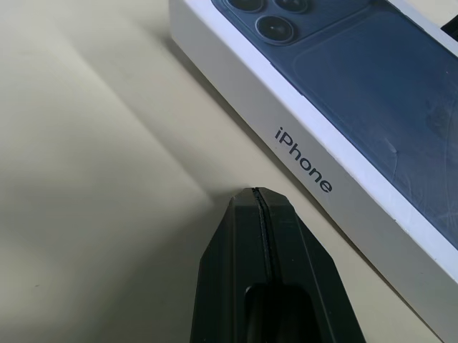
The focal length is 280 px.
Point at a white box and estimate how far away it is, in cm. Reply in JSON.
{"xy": [404, 246], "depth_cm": 8.2}
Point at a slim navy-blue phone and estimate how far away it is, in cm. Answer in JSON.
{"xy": [355, 67], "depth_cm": 10.2}
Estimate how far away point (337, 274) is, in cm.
6.2
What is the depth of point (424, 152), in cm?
9.1
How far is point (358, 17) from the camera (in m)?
0.115
